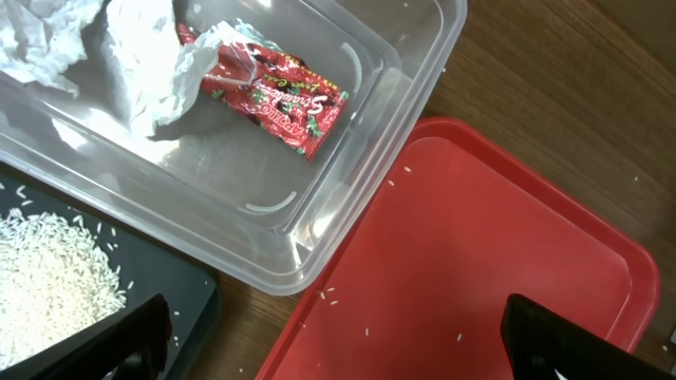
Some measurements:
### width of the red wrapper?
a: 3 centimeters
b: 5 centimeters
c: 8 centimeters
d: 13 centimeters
b

